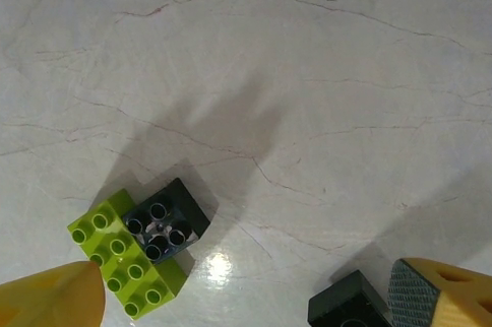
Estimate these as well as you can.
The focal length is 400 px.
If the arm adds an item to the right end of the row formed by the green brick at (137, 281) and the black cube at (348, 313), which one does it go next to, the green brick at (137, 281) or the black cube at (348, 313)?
the black cube
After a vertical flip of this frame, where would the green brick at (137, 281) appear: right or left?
left
